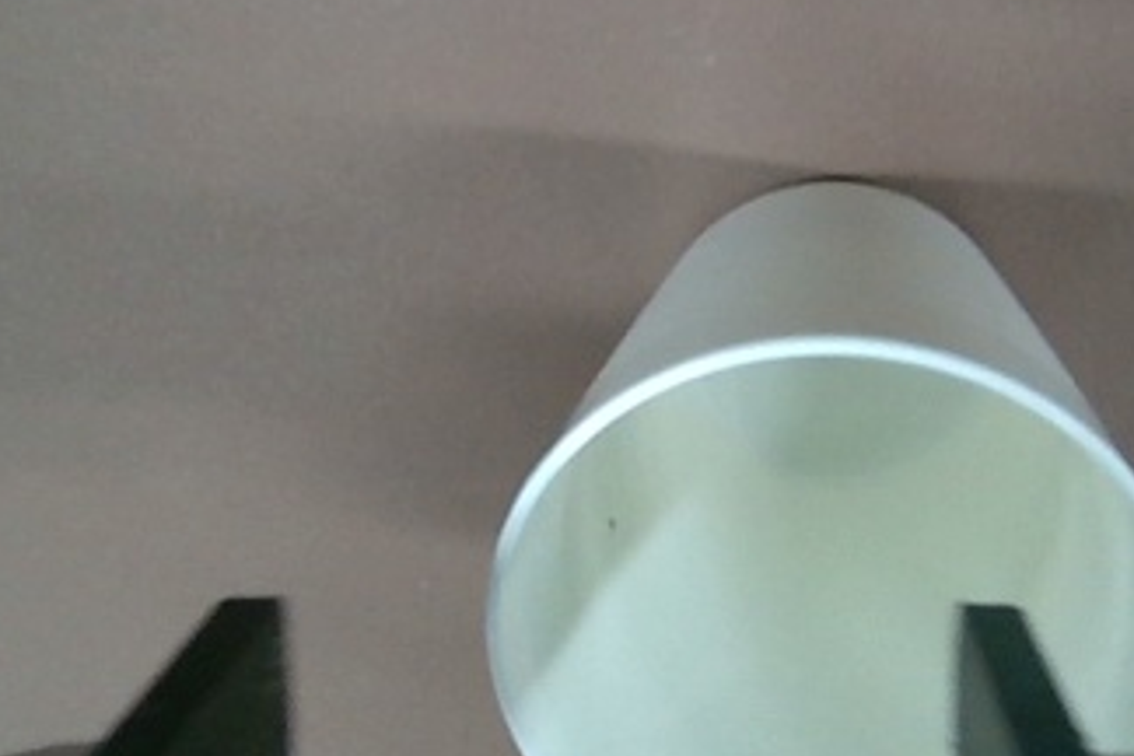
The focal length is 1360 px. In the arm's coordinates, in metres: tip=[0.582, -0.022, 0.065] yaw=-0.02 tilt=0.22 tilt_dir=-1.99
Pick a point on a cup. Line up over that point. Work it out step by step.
Cup: pixel (838, 446)
Spot straight below the gripper: (632, 635)
Offset right in the image ~ 0.027 m
Offset up in the image ~ -0.001 m
Image right, in the arm's axes = (cos(yaw), sin(yaw)) = (cos(-0.02), sin(-0.02)) = (1.000, -0.020)
Image up, in the arm's axes = (-sin(yaw), cos(yaw)) = (0.020, 1.000)
Move = offset right * image right + offset up * image up = 0.027 * (1.000, -0.020) + (-0.001) * (0.020, 1.000) = (0.027, -0.002) m
New position = tip + move = (0.582, -0.022) + (0.027, -0.002) = (0.609, -0.024) m
Distance to move = sqrt(0.027**2 + (-0.002)**2) = 0.027 m
Lined up before moving (within 0.02 m)? 0.027 >= 0.02, so no
